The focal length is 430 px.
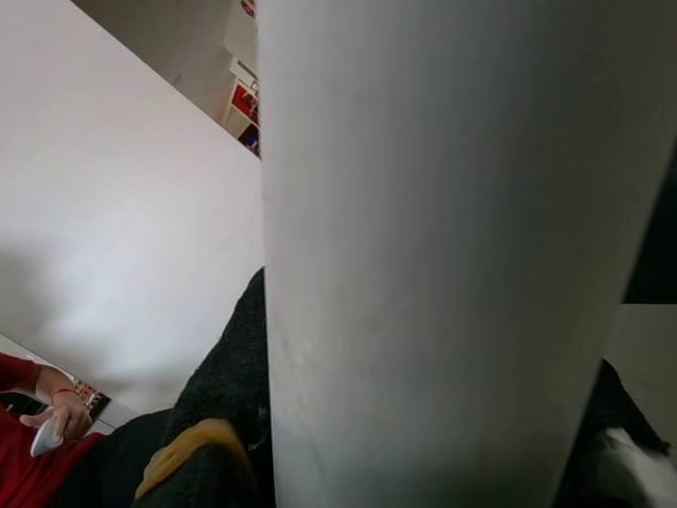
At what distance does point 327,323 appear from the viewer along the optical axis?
0.057 meters

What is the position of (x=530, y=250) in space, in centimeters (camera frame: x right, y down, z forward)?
(2.3, 0.0, 5.2)

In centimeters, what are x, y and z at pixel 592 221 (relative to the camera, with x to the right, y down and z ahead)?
(3.1, -0.3, 5.3)

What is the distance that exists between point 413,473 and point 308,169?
1.66 inches

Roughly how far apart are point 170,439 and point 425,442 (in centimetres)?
3.4

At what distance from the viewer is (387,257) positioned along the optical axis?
53 mm

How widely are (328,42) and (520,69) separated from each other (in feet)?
0.070

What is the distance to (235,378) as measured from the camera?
61 mm

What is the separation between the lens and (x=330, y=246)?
5.5 centimetres

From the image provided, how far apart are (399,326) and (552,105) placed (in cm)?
3.1

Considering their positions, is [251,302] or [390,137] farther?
[251,302]

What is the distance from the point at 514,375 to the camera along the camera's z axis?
5.7 cm

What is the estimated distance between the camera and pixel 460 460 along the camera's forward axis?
58 millimetres

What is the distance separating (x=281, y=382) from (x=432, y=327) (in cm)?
2.2

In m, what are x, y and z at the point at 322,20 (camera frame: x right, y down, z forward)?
(-0.002, -0.026, 0.048)

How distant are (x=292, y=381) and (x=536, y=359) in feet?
0.108

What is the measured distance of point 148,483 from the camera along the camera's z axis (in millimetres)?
54

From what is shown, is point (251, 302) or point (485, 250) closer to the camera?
point (485, 250)

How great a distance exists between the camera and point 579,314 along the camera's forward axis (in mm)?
58

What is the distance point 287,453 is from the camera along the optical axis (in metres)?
0.058

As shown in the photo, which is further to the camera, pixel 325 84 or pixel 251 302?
pixel 251 302
